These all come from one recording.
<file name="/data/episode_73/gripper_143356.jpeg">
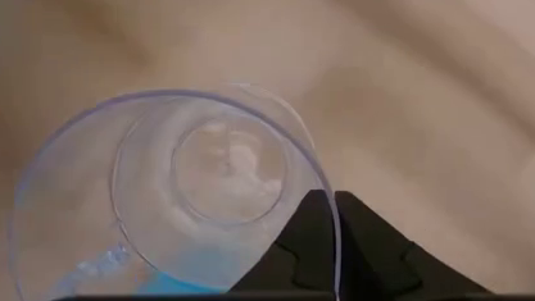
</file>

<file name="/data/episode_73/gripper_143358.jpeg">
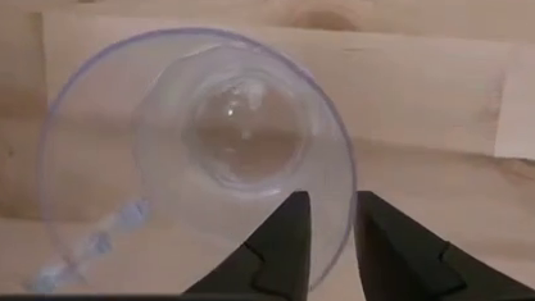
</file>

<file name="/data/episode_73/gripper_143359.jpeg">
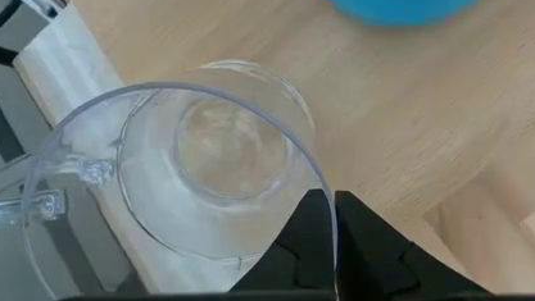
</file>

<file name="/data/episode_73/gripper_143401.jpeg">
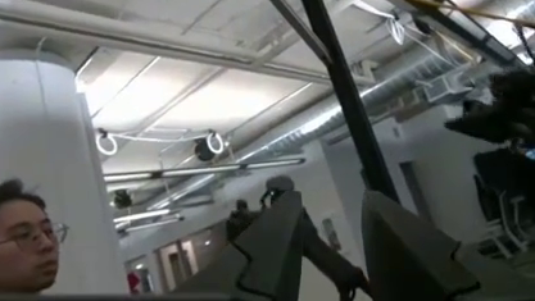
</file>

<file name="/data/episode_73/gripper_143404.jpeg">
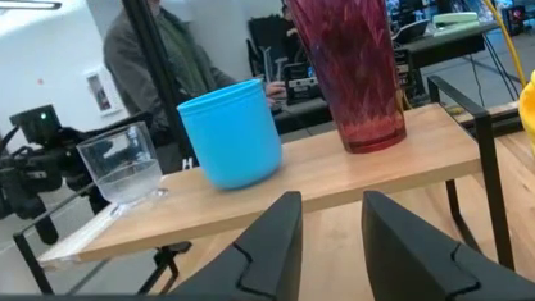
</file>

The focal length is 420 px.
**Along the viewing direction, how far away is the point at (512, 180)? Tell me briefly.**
Approximately 562 mm.

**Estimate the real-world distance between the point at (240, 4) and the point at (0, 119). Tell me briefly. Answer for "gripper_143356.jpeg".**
About 214 mm apart.

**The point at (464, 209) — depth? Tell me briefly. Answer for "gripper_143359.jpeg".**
290 mm.

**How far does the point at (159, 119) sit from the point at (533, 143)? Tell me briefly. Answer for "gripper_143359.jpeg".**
approx 256 mm

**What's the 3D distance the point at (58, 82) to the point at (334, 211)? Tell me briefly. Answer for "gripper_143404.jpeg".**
Looks like 5115 mm.

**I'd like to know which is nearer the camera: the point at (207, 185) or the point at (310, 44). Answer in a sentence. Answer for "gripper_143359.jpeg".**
The point at (207, 185) is nearer the lens.

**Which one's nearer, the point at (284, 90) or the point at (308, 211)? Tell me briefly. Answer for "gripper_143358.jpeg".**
the point at (308, 211)

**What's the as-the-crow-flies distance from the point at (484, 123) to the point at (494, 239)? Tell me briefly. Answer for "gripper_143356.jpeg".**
Roughly 84 mm in a straight line.

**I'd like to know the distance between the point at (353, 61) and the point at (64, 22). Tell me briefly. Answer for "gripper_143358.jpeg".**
Around 120 mm.

